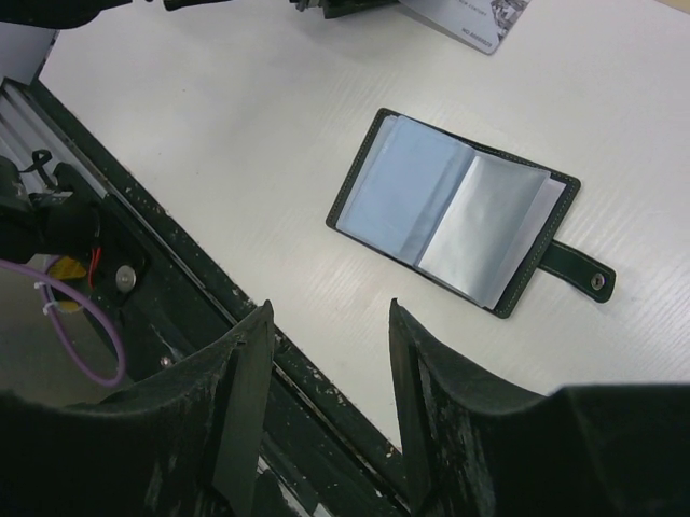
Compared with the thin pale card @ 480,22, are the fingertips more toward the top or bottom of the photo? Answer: Bottom.
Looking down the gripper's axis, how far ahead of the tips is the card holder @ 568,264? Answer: 91 millimetres.
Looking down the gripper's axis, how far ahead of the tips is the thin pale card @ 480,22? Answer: 253 millimetres.
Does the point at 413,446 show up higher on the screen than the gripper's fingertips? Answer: No.
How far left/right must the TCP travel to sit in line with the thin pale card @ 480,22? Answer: Right: 106 millimetres.
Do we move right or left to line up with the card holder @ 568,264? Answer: Right.
